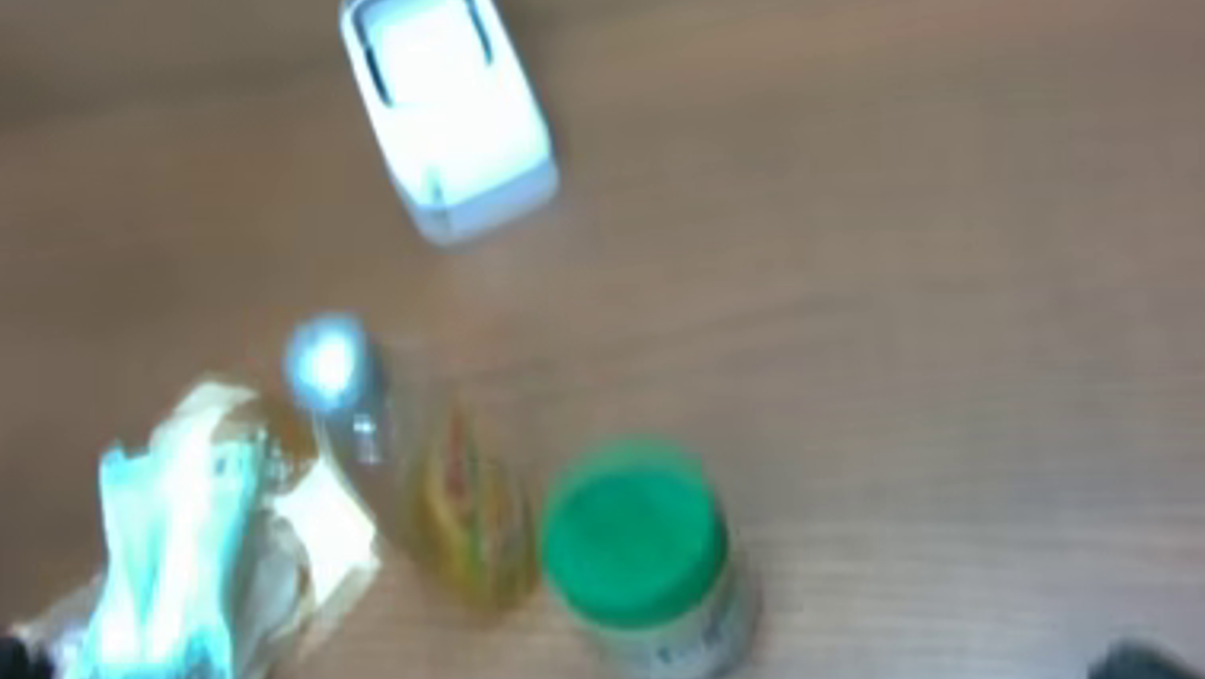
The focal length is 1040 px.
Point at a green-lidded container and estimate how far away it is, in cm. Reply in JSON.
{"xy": [645, 575], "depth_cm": 35.1}
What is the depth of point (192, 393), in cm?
60.5
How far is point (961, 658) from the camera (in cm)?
38.2
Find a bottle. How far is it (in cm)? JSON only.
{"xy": [441, 492], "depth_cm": 37.6}
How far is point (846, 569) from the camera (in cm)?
41.6
